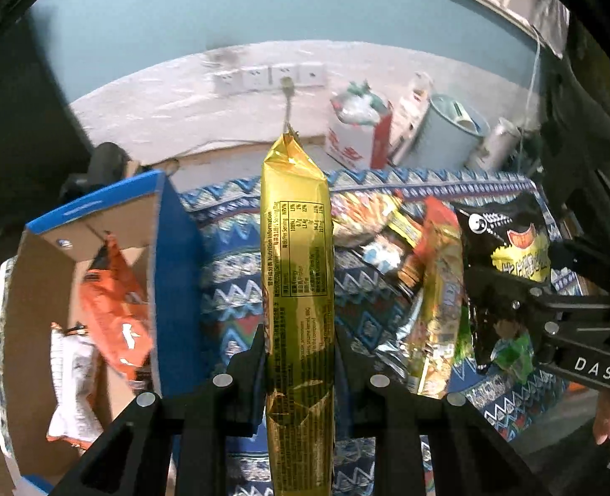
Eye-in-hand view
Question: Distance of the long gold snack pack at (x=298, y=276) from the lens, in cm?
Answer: The depth is 9.9 centimetres.

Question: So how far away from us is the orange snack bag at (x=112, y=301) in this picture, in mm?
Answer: Around 187 millimetres.

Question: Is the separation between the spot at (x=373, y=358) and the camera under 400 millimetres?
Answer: yes

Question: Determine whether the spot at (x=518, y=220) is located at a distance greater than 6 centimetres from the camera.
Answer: yes

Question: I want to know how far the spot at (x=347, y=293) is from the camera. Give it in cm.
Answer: It's about 27.7 centimetres away.

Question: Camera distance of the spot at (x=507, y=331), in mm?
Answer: It's about 104 millimetres away.

